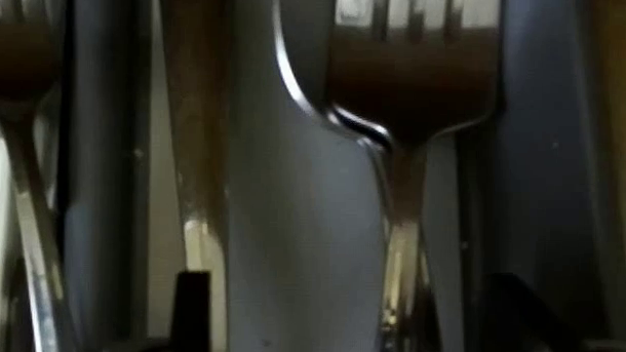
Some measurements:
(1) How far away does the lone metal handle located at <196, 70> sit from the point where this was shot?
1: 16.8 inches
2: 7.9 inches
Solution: 2
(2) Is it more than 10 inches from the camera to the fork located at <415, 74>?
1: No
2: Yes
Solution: 1
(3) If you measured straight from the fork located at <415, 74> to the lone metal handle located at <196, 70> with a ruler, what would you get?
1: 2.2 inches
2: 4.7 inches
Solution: 1
